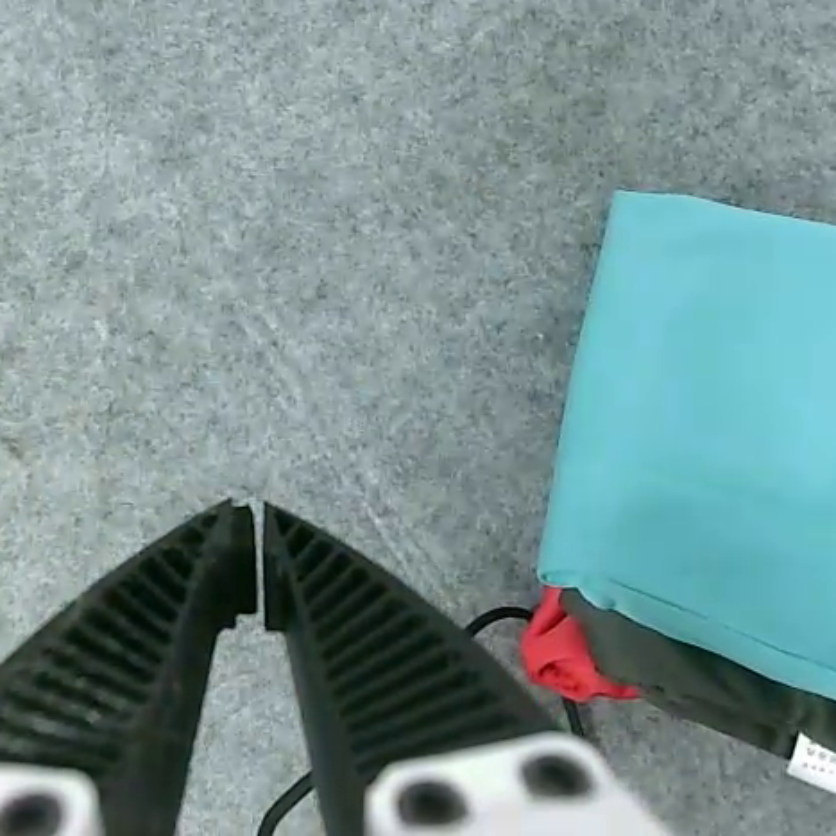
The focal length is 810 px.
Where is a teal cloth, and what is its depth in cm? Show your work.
Location: (720, 512)
Opposite edges: (714, 651), (787, 218)
Apparent span = √((787 − 714)² + (651 − 218)²) = 439 px
Actual span ≈ 12.9 cm
Distance = focal length × actual span / apparent span = 810 × 12.9 / 439 = 23.8 cm
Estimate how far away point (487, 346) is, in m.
0.291
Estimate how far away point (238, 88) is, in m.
0.308
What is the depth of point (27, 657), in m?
0.093
